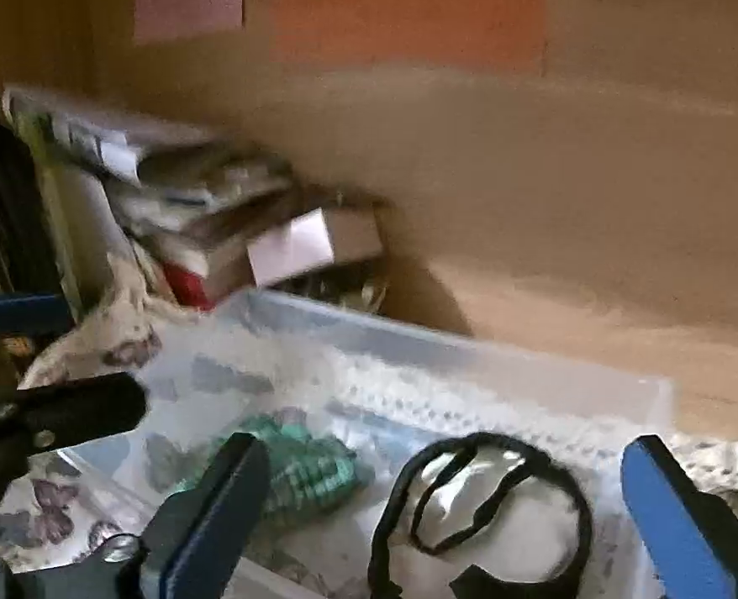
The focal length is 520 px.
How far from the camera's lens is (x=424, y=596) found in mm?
197

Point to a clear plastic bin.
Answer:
(643, 417)

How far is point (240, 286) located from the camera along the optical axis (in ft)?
1.283

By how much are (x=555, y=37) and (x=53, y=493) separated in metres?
0.419

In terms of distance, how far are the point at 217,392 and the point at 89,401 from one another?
0.707 ft

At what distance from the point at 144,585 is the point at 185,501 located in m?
0.021

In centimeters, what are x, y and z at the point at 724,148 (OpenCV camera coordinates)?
(20.7, -9.3, 24.5)

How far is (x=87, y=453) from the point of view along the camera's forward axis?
301 mm

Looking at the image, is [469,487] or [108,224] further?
[108,224]

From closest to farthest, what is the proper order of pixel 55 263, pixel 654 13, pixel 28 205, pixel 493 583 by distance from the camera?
pixel 493 583, pixel 654 13, pixel 28 205, pixel 55 263

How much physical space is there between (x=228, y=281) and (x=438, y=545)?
0.805ft

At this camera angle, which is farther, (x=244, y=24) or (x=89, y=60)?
(x=89, y=60)

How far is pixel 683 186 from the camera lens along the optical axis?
270 mm

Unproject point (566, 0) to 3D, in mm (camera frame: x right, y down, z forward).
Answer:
(110, -179, 253)

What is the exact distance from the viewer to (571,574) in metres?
0.194

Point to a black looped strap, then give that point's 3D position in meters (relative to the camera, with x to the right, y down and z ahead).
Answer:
(483,548), at (0.050, 0.115, 0.215)

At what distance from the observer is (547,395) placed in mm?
270

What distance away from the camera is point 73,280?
0.389m

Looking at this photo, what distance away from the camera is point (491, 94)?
1.008 ft
